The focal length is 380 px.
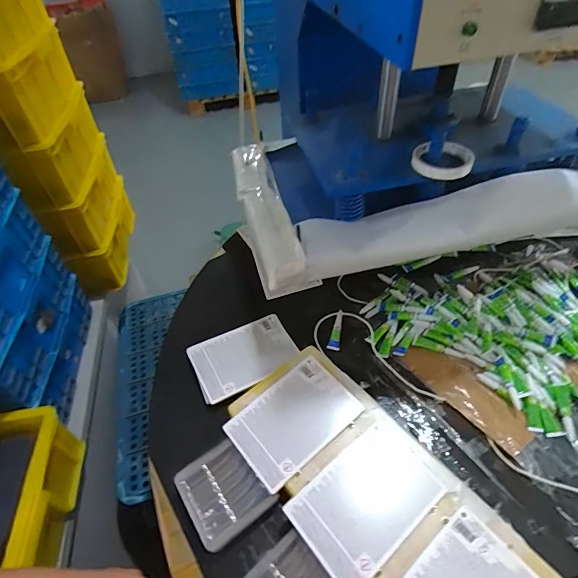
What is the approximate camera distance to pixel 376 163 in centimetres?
61.4

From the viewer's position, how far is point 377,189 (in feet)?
1.954

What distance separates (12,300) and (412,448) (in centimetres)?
70.1

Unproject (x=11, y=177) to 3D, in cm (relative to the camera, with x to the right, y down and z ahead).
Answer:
(-57.1, -23.0, 79.0)

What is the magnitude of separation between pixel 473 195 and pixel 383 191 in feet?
0.477

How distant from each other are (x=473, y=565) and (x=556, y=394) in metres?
0.283

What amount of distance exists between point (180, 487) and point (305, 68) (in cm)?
80.0

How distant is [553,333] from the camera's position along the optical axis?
624mm

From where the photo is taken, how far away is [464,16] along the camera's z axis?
15.55 inches

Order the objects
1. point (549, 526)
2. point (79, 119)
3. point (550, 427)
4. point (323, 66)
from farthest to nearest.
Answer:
point (79, 119)
point (323, 66)
point (550, 427)
point (549, 526)

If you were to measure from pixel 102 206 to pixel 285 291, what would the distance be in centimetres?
59.7

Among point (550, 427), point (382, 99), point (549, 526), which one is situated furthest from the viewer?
point (382, 99)

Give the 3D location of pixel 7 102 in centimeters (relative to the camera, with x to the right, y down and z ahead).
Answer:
(-49.8, -33.1, 68.0)

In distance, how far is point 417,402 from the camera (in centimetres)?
58.6

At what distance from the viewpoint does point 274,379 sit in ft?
1.927

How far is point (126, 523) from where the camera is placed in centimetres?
94.0

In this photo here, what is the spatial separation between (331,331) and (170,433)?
12.02 inches

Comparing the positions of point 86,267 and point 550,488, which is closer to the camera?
point 550,488

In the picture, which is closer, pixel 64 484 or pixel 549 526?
pixel 549 526

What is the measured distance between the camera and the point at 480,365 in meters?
0.601

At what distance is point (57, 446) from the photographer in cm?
68.0

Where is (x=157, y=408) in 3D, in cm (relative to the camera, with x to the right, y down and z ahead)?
(-20.9, 19.0, 61.1)

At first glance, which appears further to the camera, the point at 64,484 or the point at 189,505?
the point at 64,484
